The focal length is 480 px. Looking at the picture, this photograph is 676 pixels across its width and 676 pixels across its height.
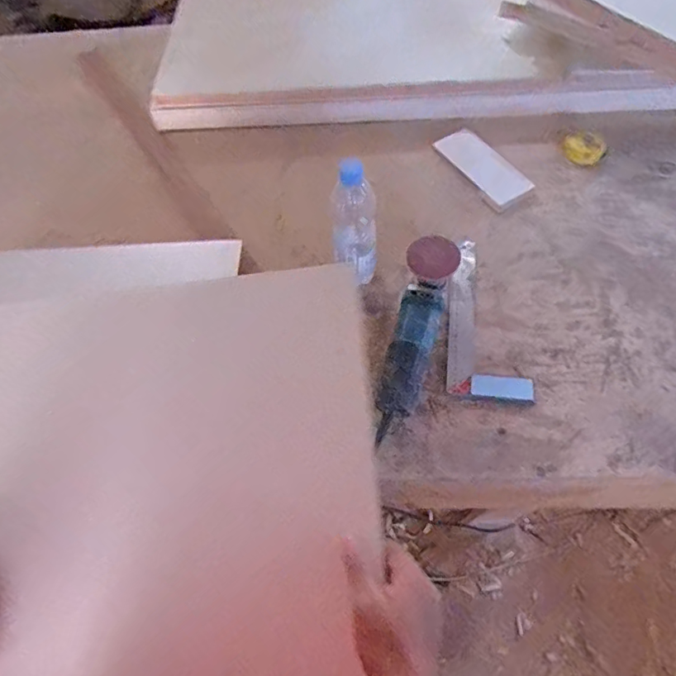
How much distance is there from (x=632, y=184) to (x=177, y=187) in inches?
36.09

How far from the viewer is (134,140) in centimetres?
112.1

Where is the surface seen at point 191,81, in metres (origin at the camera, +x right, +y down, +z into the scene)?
(-0.309, -0.542, 1.025)

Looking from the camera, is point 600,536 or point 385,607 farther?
point 600,536

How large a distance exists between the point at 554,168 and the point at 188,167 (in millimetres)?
737

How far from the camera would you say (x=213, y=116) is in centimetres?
103.5

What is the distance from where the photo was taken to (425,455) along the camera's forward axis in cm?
68.5

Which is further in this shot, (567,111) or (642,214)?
(567,111)

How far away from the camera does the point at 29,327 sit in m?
0.72

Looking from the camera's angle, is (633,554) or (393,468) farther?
(633,554)

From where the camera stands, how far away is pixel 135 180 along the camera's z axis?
46.54 inches

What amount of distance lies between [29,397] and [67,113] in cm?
69.8

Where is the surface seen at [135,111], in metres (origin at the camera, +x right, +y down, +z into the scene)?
(-0.453, -0.507, 1.086)

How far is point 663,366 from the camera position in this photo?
73.1cm

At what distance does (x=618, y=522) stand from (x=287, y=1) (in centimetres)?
156.6

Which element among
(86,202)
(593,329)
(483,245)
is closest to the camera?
(593,329)

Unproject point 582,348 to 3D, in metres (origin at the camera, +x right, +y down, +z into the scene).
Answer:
(0.379, 0.016, 0.750)

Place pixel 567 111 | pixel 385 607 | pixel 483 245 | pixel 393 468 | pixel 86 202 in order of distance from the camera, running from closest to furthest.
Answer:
pixel 385 607, pixel 393 468, pixel 483 245, pixel 567 111, pixel 86 202

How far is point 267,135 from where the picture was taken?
3.392 feet

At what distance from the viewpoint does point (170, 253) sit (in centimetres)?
81.2

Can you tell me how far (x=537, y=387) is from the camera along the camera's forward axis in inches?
28.26

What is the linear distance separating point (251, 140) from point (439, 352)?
0.62 m

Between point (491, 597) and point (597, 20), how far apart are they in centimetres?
136.1
